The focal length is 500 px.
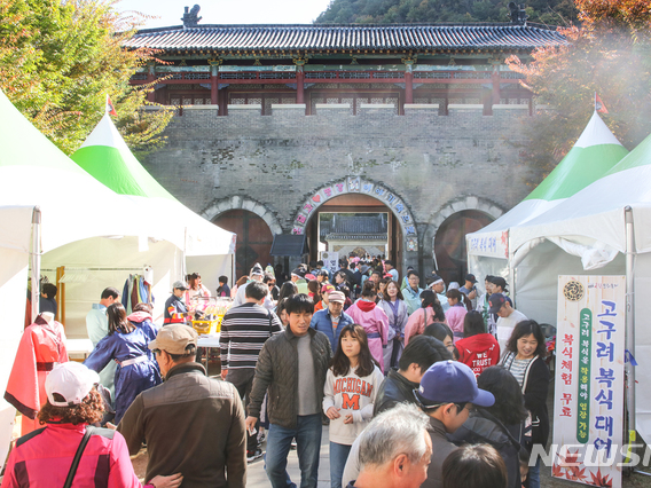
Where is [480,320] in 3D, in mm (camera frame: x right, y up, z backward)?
(1257, -616, -4031)

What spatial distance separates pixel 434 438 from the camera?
6.57 ft

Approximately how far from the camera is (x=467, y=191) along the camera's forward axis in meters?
14.6

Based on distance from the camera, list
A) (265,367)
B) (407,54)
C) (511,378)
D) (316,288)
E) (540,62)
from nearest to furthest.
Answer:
(511,378) < (265,367) < (316,288) < (540,62) < (407,54)

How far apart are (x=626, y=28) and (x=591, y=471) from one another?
8628mm

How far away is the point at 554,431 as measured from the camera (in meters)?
4.02

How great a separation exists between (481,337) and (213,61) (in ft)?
45.3

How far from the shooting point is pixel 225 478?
2.40 m

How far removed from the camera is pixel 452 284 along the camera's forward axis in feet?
22.2

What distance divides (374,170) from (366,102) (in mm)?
3160

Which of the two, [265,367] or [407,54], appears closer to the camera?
[265,367]

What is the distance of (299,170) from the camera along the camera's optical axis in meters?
14.7

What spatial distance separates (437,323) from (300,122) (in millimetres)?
11962

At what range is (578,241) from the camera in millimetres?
5320

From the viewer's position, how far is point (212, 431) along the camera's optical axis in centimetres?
230

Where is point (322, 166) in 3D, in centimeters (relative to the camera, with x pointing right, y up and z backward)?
(-8, 228, -1473)

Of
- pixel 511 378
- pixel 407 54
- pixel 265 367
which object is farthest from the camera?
pixel 407 54

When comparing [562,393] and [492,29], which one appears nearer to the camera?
[562,393]

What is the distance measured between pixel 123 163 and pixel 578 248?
21.3 ft

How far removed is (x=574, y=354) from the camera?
4.06 metres

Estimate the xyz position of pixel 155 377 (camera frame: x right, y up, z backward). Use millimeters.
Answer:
(-1455, -1142, -4309)

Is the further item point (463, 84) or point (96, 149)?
point (463, 84)

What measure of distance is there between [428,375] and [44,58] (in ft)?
32.6
